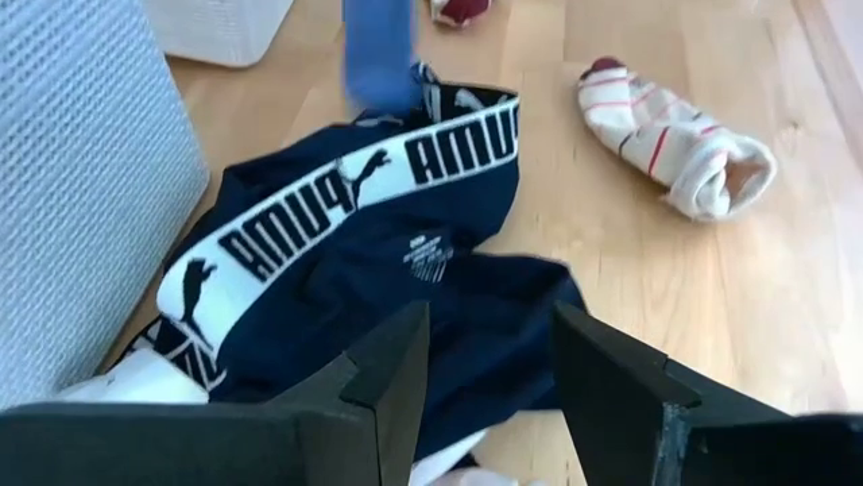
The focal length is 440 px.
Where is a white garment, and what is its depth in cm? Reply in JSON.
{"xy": [708, 162], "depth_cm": 22.8}
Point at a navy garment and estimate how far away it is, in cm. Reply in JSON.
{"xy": [345, 224], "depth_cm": 20.9}
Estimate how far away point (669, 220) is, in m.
0.258
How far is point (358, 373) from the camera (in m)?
0.069
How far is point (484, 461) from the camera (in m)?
0.196
